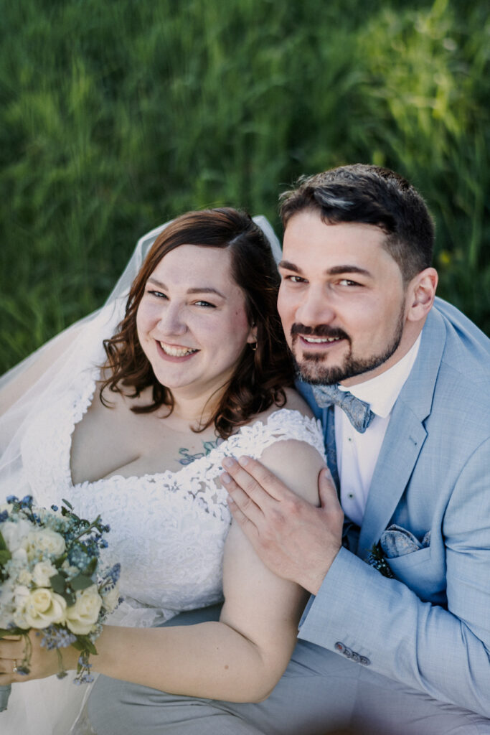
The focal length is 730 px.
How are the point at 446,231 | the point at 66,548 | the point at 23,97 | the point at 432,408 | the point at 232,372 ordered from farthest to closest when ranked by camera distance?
the point at 23,97, the point at 446,231, the point at 232,372, the point at 432,408, the point at 66,548

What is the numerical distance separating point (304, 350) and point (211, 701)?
1155mm

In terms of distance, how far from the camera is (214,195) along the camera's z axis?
465cm

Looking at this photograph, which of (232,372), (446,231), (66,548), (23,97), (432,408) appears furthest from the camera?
(23,97)

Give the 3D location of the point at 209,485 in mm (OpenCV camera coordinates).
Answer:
(-120, 395, 2459)

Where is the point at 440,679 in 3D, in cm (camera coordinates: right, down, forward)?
(57, 91, 214)

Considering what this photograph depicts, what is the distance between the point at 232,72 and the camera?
15.9 feet

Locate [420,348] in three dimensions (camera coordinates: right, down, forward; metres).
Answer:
(0.56, -0.06, 2.35)

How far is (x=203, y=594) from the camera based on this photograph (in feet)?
8.22

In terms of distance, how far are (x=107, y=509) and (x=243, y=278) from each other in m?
0.91

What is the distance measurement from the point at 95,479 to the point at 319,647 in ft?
3.23

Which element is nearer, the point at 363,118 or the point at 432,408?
the point at 432,408

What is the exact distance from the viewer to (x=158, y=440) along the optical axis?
8.89 ft

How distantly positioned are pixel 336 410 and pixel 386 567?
0.56 m

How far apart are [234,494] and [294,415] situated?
1.19 ft

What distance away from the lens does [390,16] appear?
16.6 feet

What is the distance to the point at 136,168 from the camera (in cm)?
489

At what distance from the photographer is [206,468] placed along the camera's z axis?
2.49 metres

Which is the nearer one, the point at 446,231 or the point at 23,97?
the point at 446,231

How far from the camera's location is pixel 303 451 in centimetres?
241

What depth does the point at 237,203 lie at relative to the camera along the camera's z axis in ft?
14.5

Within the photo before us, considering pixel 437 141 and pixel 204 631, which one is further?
pixel 437 141

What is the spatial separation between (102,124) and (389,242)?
358 cm
